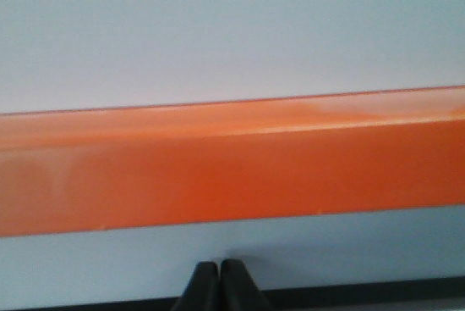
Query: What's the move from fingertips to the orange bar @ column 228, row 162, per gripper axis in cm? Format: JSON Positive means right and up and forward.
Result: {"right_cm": 0.2, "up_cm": 4.1, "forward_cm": -0.8}
